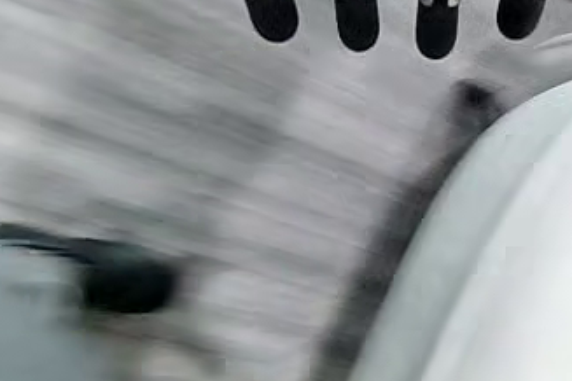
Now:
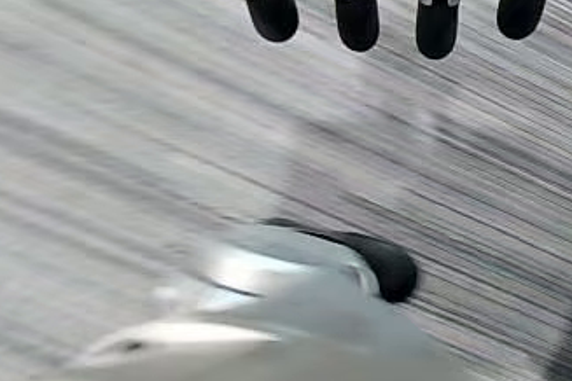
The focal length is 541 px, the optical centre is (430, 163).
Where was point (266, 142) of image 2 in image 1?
out of view
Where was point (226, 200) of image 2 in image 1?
out of view
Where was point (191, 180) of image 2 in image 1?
out of view
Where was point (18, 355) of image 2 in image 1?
out of view
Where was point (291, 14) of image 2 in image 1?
on the gripper
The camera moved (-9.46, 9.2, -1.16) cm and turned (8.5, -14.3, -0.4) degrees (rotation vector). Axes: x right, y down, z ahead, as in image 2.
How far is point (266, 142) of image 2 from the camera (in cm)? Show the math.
Match in image 1: out of view, so can't triangulate
Depth ≈ 63.2 cm
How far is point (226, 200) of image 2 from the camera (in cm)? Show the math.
Match in image 1: out of view, so can't triangulate
Depth ≈ 62.1 cm
